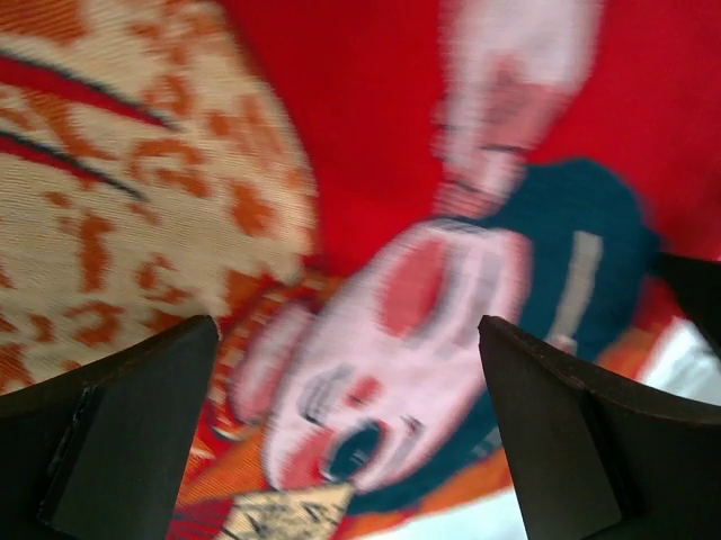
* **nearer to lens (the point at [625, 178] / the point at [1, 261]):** the point at [1, 261]
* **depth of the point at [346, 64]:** 4.8 inches
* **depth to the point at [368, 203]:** 6.0 inches
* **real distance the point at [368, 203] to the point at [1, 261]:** 4.1 inches
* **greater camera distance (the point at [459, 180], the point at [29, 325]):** the point at [459, 180]
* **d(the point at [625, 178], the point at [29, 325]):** 10.2 inches
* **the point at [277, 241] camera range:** 5.6 inches
